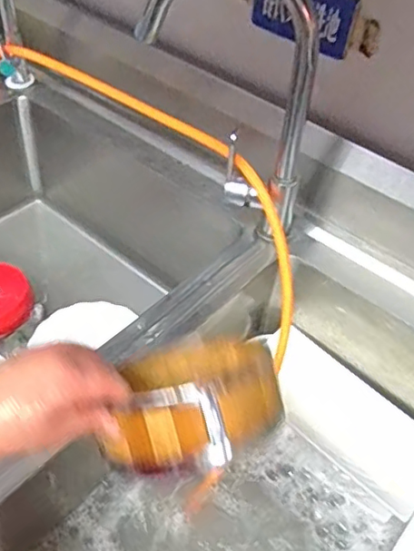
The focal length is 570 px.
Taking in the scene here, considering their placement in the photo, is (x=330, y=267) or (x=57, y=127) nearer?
(x=330, y=267)

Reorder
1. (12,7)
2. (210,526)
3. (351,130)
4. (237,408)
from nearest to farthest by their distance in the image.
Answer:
(237,408)
(210,526)
(351,130)
(12,7)

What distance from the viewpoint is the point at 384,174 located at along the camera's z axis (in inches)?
29.40

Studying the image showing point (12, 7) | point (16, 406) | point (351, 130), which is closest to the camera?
point (16, 406)

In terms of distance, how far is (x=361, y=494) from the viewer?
0.744 metres

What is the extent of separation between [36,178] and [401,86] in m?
0.708

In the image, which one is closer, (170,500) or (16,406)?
(16,406)

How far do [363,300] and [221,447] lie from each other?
0.412 meters

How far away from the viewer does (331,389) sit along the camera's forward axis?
82.5 cm

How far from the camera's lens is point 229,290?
73.1 cm

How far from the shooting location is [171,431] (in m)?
0.417

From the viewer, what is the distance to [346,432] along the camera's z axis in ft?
2.604

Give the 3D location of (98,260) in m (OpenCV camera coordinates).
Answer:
(-0.195, -0.027, 1.028)

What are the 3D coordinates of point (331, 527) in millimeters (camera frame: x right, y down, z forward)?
(158, 319, 725)

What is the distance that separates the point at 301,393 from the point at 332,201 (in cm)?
28.7

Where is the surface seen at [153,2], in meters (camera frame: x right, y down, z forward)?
(-0.057, -0.293, 0.622)

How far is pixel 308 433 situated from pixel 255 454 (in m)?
0.080

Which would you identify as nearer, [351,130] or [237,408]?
[237,408]

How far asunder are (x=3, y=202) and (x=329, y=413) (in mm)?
748

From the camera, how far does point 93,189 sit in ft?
4.009

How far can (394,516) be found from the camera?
72.1 cm

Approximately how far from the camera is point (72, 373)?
1.315 ft

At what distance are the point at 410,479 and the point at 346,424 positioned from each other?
0.344 ft
